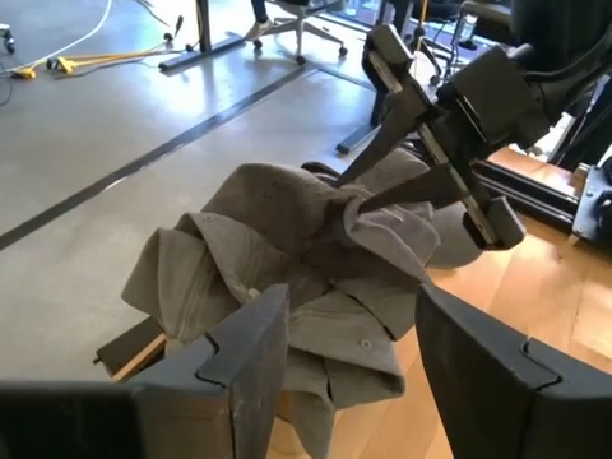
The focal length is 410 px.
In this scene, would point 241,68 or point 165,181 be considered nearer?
point 165,181

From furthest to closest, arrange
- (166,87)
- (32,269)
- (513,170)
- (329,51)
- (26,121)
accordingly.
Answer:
1. (329,51)
2. (166,87)
3. (26,121)
4. (32,269)
5. (513,170)

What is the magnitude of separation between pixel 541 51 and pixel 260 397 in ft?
0.986

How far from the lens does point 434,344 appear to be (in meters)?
0.092

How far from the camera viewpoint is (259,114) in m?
2.455

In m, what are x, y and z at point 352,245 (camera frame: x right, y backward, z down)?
(0.034, -0.296, 0.011)

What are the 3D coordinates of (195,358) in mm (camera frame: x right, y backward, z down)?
(-18, -66, 21)

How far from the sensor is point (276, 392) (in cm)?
8.8

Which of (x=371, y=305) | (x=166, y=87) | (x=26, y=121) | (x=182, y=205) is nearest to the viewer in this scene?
(x=371, y=305)

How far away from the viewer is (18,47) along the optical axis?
276.2 cm

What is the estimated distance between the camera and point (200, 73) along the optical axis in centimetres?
275.8

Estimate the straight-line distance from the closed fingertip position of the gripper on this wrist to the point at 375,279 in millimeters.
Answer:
189

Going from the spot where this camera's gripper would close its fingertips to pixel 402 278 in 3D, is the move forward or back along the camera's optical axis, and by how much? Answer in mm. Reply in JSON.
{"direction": "forward", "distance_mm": 178}

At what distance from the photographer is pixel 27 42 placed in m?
2.816

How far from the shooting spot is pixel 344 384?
0.249 m

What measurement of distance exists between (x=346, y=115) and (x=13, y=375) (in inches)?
80.11

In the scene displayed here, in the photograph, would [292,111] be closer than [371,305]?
No

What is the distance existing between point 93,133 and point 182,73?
32.11 inches

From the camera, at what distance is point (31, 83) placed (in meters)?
2.480

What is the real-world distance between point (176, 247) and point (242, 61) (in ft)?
9.564

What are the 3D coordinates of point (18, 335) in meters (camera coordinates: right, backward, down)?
(-0.952, -1.373, 0.353)

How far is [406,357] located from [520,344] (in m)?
0.393

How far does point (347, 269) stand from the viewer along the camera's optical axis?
0.992 ft

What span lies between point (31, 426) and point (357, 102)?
273.4 centimetres

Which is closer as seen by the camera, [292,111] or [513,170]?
[513,170]

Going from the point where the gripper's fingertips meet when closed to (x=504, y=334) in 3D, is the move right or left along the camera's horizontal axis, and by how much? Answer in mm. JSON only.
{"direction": "right", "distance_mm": 24}

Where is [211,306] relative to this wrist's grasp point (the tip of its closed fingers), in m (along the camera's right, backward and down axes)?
(-0.076, -0.166, 0.031)
